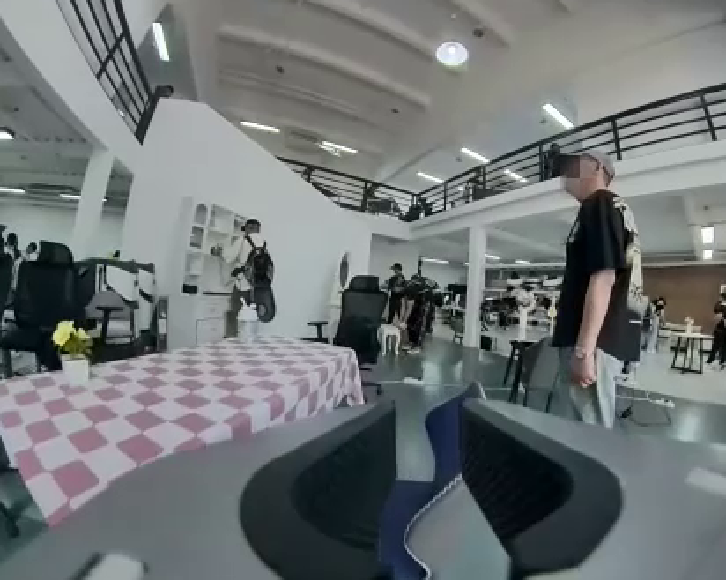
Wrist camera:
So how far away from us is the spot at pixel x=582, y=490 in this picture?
1.7 inches

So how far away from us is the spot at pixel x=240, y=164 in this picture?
112.8 inches

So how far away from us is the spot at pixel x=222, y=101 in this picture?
167.6 inches

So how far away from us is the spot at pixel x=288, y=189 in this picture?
125.4 inches

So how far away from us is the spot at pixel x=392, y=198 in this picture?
189.7 inches

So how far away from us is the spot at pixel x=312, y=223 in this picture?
131.9 inches

